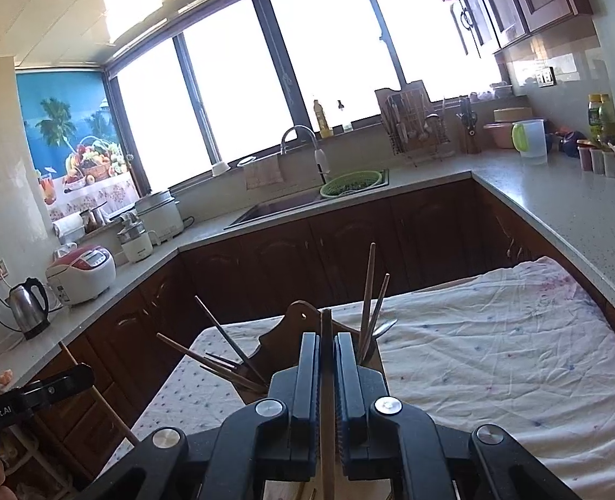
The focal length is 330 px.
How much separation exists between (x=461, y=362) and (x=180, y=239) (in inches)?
65.29

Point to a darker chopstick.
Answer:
(327,426)

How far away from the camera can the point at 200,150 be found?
2194mm

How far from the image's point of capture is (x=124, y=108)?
2172 mm

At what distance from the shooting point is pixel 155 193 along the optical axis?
6.198ft

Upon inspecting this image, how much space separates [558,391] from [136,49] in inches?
112.21

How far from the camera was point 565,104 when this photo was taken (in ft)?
3.361

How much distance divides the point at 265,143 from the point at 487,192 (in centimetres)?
148.9

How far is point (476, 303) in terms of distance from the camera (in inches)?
19.99

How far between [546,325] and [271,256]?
4.092ft

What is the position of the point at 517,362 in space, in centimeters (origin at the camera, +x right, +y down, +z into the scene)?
(27.4, 14.7, 35.8)

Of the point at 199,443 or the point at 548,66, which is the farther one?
the point at 548,66

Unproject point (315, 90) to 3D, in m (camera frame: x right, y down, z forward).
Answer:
(0.042, -0.974, 1.885)

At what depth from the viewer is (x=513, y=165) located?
1.059m

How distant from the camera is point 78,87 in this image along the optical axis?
177.2 centimetres

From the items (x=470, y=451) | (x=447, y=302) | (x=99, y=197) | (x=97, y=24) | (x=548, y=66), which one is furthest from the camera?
(x=99, y=197)

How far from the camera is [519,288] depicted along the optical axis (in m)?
0.490

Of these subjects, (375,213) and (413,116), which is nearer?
(375,213)
